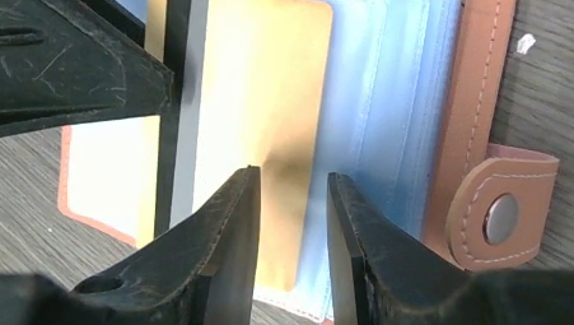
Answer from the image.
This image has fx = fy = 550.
the gold credit card at (266,69) depth from viewpoint: 15.8 centimetres
the spot at pixel (439,249) camera range: 14.0 centimetres
spatial distance the gold credit card at (266,69) to the spot at pixel (320,246): 5.3 centimetres
the spot at pixel (517,176) camera depth: 11.1 centimetres
the spot at pixel (65,162) distance to camera: 21.7 centimetres
